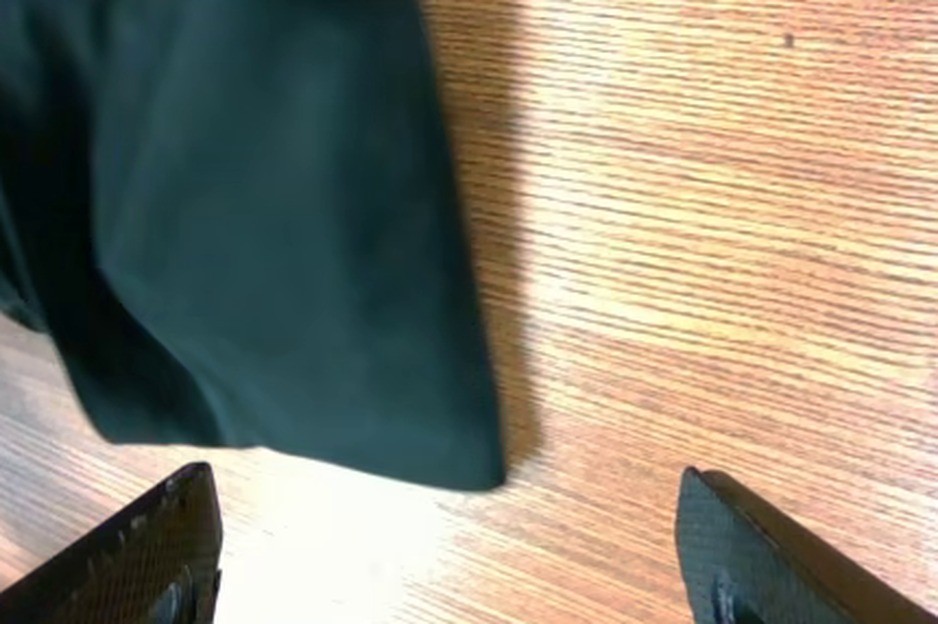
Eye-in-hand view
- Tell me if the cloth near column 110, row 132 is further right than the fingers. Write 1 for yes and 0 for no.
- 0
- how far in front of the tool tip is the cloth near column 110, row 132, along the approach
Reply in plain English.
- The remaining forward travel before the fingers are even with the cloth near column 110, row 132 is 156 millimeters.
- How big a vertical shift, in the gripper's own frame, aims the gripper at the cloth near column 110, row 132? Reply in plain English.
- In the gripper's frame, the cloth near column 110, row 132 sits relative to its pointing line, up or down, at 6 millimeters up.
